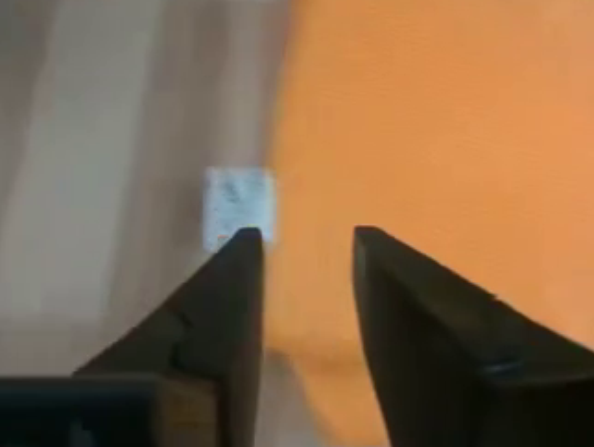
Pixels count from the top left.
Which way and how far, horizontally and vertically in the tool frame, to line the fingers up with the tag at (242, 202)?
left by 13mm, down by 25mm
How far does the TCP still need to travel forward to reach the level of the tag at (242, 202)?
about 71mm
